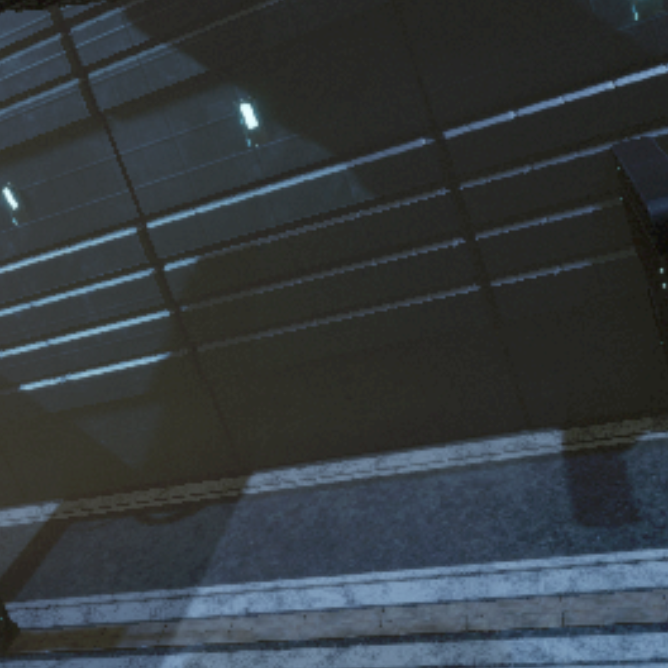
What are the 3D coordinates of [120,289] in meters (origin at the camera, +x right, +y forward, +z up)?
(-4.54, 16.57, 0.95)

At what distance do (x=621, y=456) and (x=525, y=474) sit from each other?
1.55 meters

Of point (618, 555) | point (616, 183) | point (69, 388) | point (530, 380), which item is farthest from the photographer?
point (69, 388)

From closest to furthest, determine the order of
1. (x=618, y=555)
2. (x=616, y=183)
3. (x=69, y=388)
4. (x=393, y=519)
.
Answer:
(x=618, y=555) < (x=616, y=183) < (x=393, y=519) < (x=69, y=388)

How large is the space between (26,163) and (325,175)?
21.0 ft

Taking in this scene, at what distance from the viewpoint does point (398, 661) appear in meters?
12.1

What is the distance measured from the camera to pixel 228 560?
1531 centimetres

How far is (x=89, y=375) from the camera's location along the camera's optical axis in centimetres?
1763

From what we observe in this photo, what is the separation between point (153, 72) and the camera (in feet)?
47.6

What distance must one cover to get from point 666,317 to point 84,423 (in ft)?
39.5

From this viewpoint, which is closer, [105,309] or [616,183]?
[616,183]

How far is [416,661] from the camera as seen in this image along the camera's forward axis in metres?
12.0

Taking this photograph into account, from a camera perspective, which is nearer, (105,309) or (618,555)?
(618,555)

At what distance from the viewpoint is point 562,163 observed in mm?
14071

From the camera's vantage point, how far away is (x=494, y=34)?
13.6 m

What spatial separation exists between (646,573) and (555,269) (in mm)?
5026

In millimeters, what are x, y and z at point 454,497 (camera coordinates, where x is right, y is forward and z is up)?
(1944, 15198, -2752)

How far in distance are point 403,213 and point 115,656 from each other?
29.7 feet

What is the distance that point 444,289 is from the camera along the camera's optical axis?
611 inches

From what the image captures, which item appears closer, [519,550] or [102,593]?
[519,550]

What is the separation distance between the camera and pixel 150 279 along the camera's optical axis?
16340mm

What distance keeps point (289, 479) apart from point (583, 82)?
30.8 ft

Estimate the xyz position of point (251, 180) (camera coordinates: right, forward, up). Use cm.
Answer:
(-163, 1531, 297)
